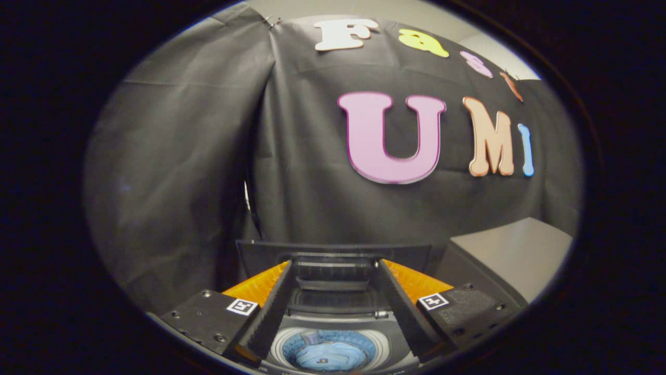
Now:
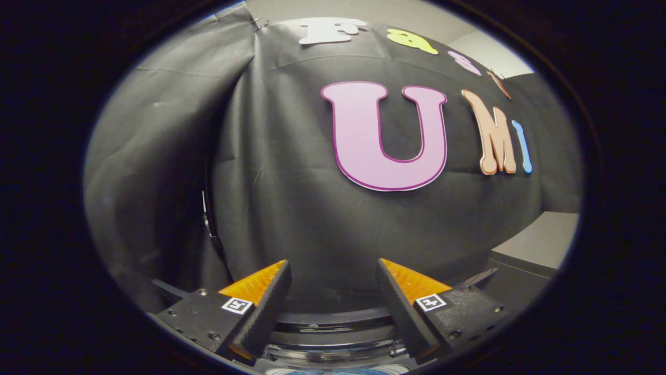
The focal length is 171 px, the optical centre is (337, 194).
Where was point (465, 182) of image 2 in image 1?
[456, 180]
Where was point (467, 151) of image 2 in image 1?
[460, 154]
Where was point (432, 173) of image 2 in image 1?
[424, 171]
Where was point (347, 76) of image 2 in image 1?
[360, 87]
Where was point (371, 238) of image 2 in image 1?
[372, 217]
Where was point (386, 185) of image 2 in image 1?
[386, 178]
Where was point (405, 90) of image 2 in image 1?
[408, 100]
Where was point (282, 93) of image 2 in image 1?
[306, 103]
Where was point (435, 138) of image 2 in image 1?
[430, 143]
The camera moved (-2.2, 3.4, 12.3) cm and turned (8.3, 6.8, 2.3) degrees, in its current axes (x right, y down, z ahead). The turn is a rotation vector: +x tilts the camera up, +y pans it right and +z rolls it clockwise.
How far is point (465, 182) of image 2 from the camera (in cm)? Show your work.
Match in image 1: (456, 180)
Lens distortion: too large to triangulate
Estimated depth ≈ 33.5 cm
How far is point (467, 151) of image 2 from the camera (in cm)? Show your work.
Match in image 1: (460, 154)
Lens distortion: too large to triangulate
Estimated depth ≈ 33.2 cm
